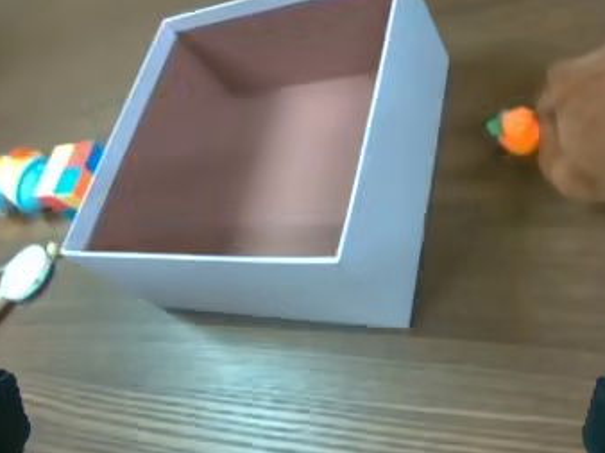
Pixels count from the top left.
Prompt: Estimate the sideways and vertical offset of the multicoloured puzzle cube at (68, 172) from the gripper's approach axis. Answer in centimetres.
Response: Left by 19.2 cm, then down by 11.0 cm

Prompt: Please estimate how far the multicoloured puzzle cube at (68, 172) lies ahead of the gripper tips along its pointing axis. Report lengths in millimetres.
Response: About 356 mm

